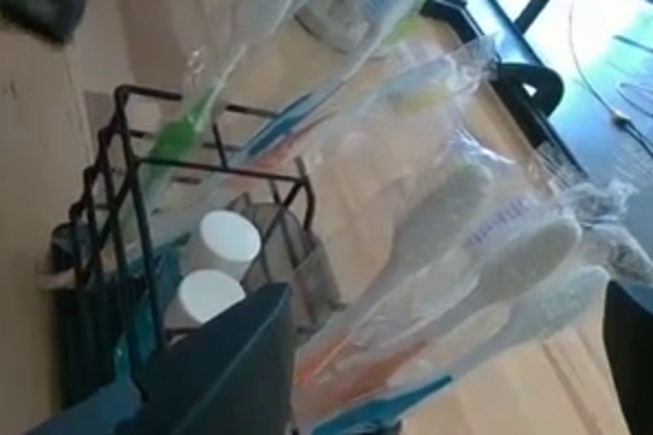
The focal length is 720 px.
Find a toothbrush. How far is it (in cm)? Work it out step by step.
Position in the image: (563, 297)
Opposite edges: (358, 428), (606, 273)
Span in the image = √((606 − 358)² + (428 − 273)²) = 292 px
Real span ≈ 8.6 cm
Distance from the camera = focal length × real span ÷ span in the image = 720 × 8.6 ÷ 292 = 21.2 cm
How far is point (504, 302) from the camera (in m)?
0.20
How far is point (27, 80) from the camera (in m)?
0.39
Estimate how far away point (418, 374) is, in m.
0.21
